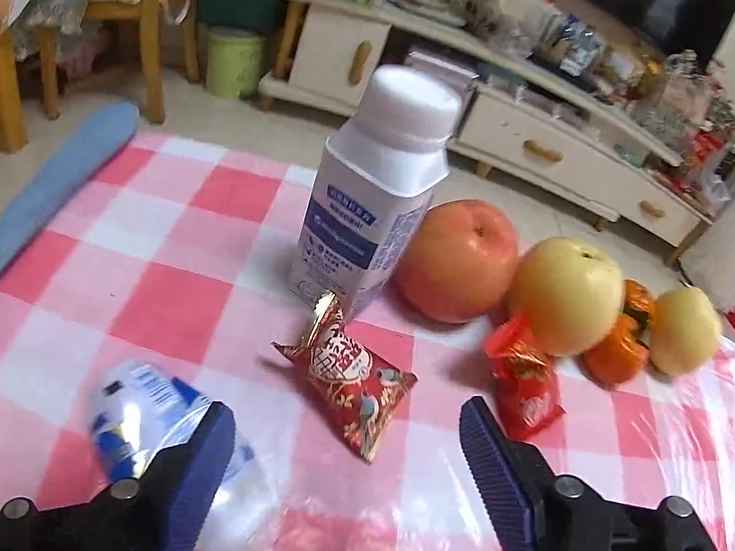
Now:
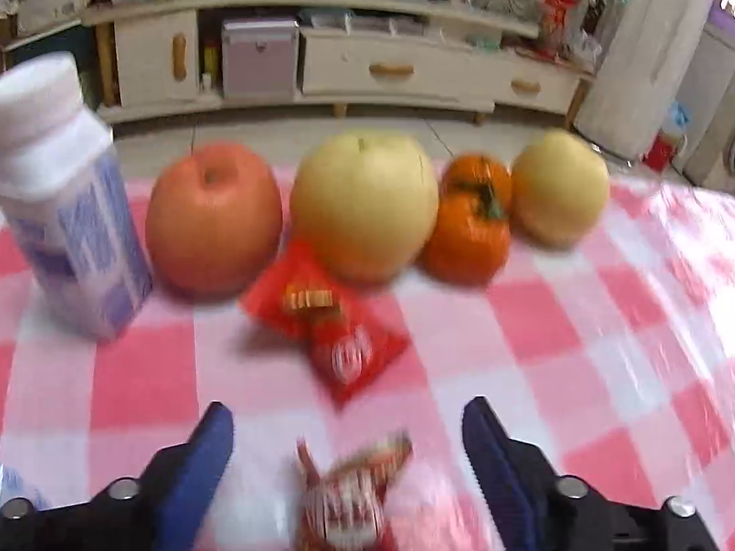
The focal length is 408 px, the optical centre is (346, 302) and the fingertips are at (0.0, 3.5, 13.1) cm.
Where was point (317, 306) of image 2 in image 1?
[535, 365]
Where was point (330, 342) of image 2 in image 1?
[528, 394]
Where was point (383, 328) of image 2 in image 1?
[554, 396]
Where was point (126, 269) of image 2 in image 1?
[389, 273]
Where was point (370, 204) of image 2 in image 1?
[584, 304]
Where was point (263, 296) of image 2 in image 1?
[500, 343]
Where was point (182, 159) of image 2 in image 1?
[461, 203]
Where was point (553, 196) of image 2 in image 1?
[679, 337]
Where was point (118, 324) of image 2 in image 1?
[355, 313]
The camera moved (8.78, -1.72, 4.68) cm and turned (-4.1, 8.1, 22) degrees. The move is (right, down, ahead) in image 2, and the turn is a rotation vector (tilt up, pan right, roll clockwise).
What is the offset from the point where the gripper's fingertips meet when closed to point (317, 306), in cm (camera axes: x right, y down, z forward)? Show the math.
Same point in image 1: (535, 365)
Lens distortion: too large to triangulate
Estimated depth ≈ 17.1 cm
Right of the camera = (x - centre x) × depth / focal length = (317 - 346) × 17.1 / 408 = -1.2 cm
Down from the camera = (y - centre y) × depth / focal length = (306 - 302) × 17.1 / 408 = 0.2 cm
From the fingertips = (right, down, depth) - fingertips = (-1.2, 0.2, 17.1) - (0.0, 3.5, 13.1) = (-1.2, -3.3, 4.0) cm
Is that point where the fingertips would close? no
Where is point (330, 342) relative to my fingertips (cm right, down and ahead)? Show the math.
Same point in image 1: (528, 394)
Lens distortion: too large to triangulate
Estimated depth ≈ 17.5 cm
Right of the camera = (x - centre x) × depth / focal length = (330 - 346) × 17.5 / 408 = -0.7 cm
Down from the camera = (y - centre y) × depth / focal length = (342 - 302) × 17.5 / 408 = 1.7 cm
From the fingertips = (right, down, depth) - fingertips = (-0.7, 1.7, 17.5) - (0.0, 3.5, 13.1) = (-0.7, -1.8, 4.4) cm
Is that point where the fingertips would close? no
